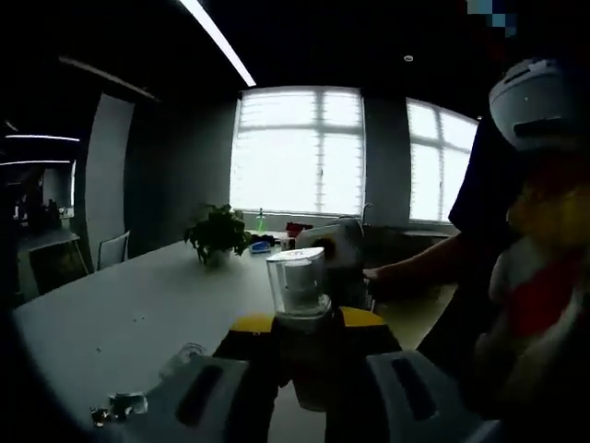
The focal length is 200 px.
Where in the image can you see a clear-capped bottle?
[299,284]

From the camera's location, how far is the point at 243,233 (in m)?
1.06

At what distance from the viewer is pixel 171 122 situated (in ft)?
7.85

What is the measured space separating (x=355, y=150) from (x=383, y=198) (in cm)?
72.0

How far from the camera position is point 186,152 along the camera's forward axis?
2457 millimetres

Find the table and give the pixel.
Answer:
[120, 314]

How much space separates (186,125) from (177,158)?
54.8 centimetres

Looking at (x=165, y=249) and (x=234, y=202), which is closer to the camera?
(x=165, y=249)

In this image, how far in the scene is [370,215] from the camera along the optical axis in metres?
2.38

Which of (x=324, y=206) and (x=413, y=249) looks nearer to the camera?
(x=413, y=249)

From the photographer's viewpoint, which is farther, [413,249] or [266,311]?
[413,249]

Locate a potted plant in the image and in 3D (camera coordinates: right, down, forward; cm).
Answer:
(218,236), at (-42.0, 8.3, 96.0)

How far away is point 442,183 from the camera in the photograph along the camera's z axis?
87.83 inches

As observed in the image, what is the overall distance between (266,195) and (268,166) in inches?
15.10

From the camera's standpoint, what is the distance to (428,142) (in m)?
2.18

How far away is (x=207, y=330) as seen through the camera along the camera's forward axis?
18.81 inches

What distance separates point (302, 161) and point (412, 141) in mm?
1583

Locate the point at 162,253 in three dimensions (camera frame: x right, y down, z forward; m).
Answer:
(-0.947, 0.225, 1.099)

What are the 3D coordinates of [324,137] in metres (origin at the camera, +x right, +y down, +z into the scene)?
(0.342, -1.099, 2.378)

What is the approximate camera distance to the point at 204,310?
22.90 inches
